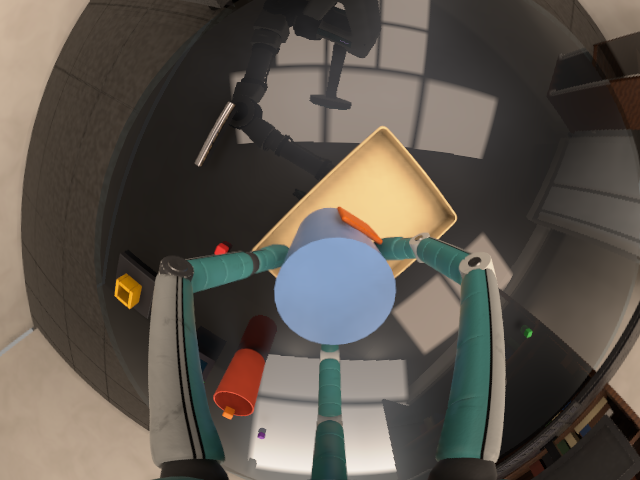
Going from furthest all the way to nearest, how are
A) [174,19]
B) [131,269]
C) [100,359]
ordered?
1. [100,359]
2. [174,19]
3. [131,269]

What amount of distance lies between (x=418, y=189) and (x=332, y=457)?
29.0cm

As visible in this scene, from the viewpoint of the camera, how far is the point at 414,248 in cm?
13.0

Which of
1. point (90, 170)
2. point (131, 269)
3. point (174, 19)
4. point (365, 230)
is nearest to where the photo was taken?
point (365, 230)

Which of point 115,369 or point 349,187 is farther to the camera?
point 115,369

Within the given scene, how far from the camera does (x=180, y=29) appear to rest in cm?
80.1

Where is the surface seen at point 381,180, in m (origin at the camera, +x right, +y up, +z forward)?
(0.075, 0.073, 0.287)

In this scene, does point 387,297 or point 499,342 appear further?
point 387,297

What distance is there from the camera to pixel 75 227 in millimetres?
1105

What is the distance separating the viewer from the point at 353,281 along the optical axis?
121mm

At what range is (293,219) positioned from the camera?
11.89 inches

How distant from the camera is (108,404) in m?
1.653

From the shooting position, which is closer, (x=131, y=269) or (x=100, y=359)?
(x=131, y=269)

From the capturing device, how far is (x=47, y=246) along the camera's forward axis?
1.159m

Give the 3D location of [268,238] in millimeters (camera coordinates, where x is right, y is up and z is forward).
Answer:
(-66, 2, 308)

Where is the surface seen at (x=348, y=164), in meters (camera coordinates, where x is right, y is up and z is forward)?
(0.034, 0.091, 0.283)

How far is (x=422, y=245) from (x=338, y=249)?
46 millimetres

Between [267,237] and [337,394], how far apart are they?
217mm

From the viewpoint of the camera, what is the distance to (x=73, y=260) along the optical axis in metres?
1.174

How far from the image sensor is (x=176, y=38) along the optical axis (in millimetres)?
816

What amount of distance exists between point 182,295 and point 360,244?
81 mm

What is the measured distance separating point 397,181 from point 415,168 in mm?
28

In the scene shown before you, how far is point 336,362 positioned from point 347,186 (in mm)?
204
